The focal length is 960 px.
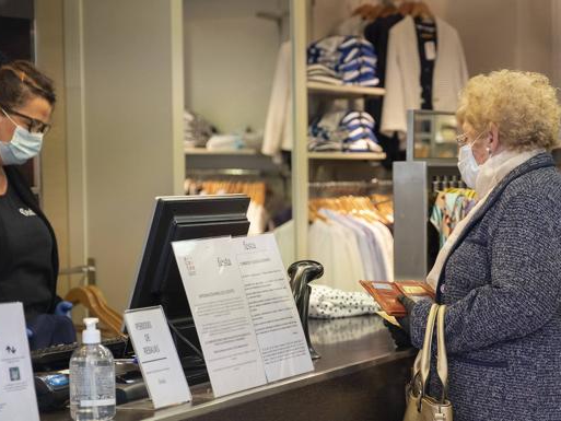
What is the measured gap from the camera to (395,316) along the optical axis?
115 inches

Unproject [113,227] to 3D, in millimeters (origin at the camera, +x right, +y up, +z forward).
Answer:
(-804, -84, 4611)

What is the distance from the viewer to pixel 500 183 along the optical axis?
270 centimetres

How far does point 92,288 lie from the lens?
4318 millimetres

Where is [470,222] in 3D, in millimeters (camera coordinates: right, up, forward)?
(537, -34, 2694)

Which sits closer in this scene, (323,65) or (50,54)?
(50,54)

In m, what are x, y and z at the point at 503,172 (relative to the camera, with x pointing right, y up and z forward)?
(0.64, 0.11, 2.73)

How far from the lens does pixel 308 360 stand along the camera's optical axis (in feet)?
8.52

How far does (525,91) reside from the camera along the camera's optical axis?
2735 mm

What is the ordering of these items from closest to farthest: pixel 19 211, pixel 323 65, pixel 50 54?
pixel 19 211
pixel 50 54
pixel 323 65

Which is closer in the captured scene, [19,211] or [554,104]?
[554,104]

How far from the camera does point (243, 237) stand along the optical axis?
2.54m

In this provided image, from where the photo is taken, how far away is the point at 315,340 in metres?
3.22

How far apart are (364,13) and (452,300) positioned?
3.87 metres

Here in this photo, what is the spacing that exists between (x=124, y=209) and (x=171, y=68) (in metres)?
0.73

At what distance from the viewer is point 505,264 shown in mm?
2494

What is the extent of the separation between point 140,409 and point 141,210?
7.95 feet

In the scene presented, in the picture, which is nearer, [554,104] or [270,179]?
[554,104]

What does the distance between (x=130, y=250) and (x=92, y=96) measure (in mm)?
758

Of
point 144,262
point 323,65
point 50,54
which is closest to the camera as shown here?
point 144,262

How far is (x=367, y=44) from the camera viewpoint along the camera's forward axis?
5.88 m

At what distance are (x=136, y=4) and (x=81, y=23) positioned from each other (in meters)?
0.34

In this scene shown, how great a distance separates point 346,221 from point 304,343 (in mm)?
2824
